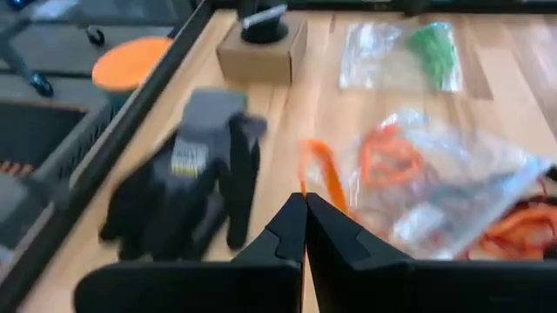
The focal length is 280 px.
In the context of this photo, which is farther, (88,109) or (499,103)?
(88,109)

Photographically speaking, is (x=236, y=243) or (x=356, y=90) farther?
(x=356, y=90)

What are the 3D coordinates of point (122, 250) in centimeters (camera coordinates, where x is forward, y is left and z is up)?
(24.2, 13.7, -8.0)

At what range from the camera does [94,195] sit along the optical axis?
12.17 inches

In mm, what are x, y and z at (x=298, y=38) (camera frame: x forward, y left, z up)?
(389, -26, 167)

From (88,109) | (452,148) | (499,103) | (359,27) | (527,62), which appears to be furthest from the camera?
(88,109)

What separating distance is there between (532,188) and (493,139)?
65 millimetres

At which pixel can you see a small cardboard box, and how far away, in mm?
(260,52), 367 mm

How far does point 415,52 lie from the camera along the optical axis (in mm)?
417

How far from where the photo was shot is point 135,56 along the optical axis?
567 millimetres

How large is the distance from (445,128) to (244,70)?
26.8 cm

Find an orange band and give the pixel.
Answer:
[327,175]

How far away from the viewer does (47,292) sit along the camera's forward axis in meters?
0.253

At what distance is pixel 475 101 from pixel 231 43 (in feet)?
1.070

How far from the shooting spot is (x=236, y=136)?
1.080 feet

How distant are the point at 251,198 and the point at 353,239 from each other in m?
0.225

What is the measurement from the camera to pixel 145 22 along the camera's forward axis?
1524 mm

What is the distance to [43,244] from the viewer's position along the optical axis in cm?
26.4

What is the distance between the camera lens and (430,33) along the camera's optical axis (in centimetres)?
42.5
